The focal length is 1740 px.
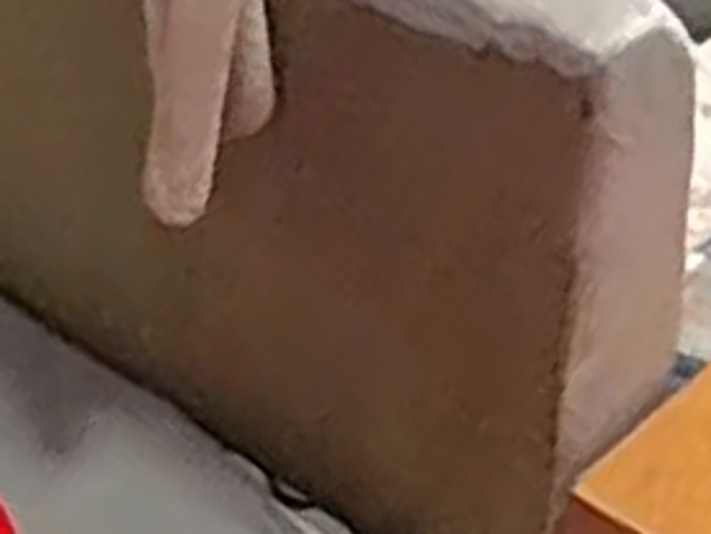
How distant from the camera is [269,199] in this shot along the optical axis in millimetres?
1330

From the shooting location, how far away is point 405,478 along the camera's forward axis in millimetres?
1405

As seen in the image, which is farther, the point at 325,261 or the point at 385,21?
the point at 325,261

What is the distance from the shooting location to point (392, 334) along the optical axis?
4.381ft

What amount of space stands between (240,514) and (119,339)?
24.9cm

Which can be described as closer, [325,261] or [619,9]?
[619,9]

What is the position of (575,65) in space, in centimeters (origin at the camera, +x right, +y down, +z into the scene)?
(13.5, -12.4, 108.1)

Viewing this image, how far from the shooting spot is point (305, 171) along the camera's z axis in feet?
4.241

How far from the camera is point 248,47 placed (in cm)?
123.2

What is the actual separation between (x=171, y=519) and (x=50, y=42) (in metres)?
0.422

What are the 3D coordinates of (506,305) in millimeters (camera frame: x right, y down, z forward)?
(106, 27, 1249)

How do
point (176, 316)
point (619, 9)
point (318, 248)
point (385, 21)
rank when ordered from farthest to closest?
point (176, 316)
point (318, 248)
point (385, 21)
point (619, 9)

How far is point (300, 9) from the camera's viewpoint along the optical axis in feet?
3.960

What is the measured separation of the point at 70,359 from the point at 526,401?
45.8cm

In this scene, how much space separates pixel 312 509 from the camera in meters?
1.401

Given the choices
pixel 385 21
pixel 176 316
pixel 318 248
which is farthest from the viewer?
pixel 176 316

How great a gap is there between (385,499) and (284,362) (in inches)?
5.43

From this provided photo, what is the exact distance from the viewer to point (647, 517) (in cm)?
120.5

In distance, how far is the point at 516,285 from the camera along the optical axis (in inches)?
48.41

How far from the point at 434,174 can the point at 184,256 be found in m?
0.291

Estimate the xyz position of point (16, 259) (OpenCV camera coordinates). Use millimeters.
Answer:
(-320, -7, 1622)

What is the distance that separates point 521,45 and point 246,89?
0.822ft

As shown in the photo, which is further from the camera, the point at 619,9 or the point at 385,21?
the point at 385,21
